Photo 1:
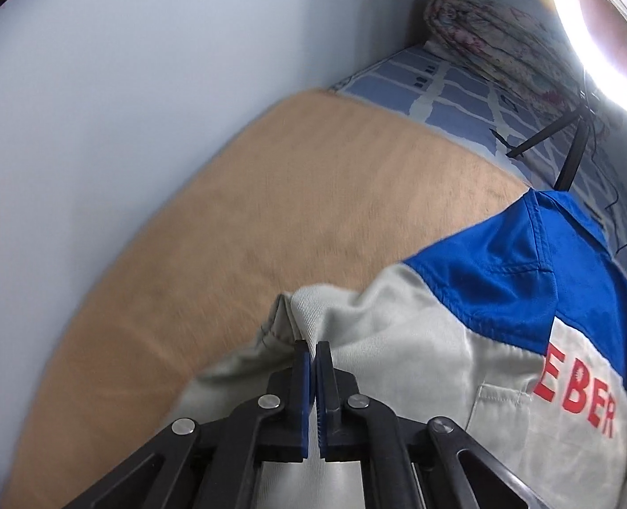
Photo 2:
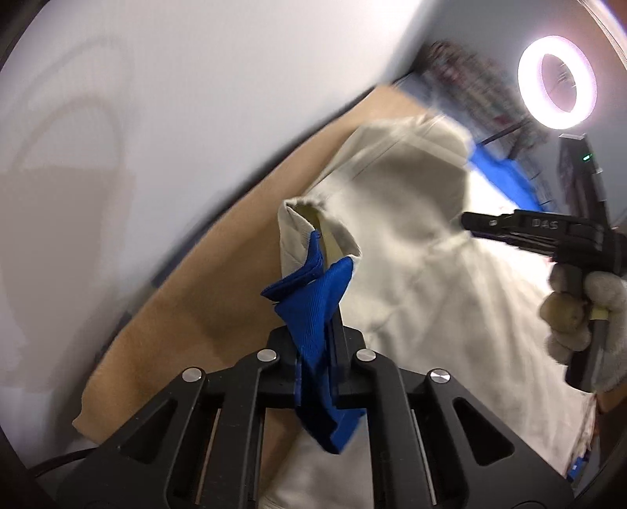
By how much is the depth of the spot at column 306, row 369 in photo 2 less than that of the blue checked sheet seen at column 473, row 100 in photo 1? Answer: 36.3 cm.
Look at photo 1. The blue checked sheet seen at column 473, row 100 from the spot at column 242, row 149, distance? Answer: 50.0 cm.
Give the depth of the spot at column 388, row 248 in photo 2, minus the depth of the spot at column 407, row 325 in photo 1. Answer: 3.2 cm.
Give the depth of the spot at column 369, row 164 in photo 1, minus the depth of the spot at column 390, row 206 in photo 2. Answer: 4.2 cm.
